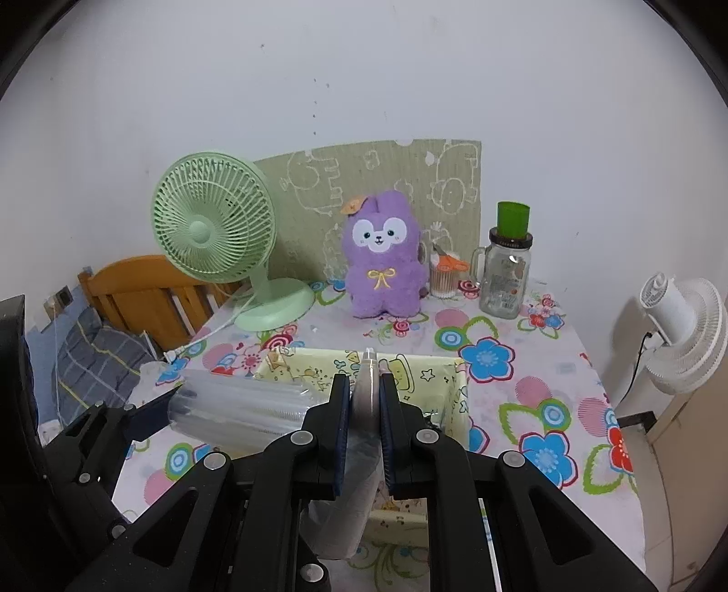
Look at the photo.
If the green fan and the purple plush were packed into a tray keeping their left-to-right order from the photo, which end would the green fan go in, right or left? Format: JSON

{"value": "left"}

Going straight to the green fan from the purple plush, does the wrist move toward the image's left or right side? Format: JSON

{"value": "left"}

